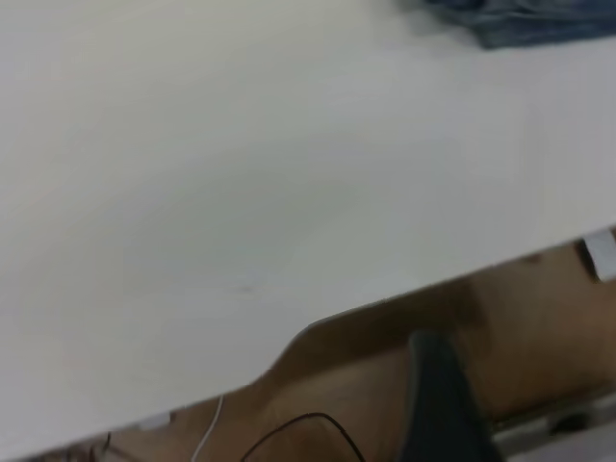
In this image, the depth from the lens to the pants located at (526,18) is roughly 17.2 inches.
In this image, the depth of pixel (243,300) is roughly 15.6 inches.
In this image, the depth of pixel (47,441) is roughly 14.8 inches.
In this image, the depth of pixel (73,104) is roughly 17.4 inches.
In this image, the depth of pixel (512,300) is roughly 47.6 inches.
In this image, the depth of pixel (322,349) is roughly 47.6 inches.
